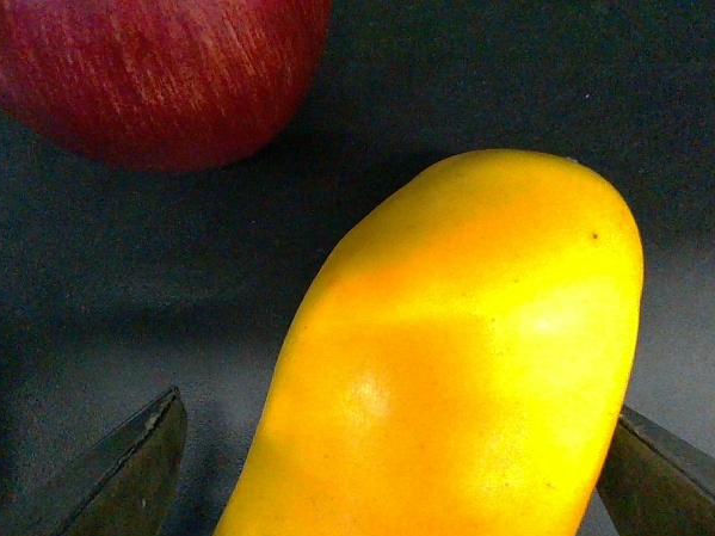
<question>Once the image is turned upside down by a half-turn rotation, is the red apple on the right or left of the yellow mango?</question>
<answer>right</answer>
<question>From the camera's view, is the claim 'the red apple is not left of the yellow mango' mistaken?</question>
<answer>yes</answer>
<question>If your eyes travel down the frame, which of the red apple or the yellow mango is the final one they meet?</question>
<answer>the yellow mango</answer>
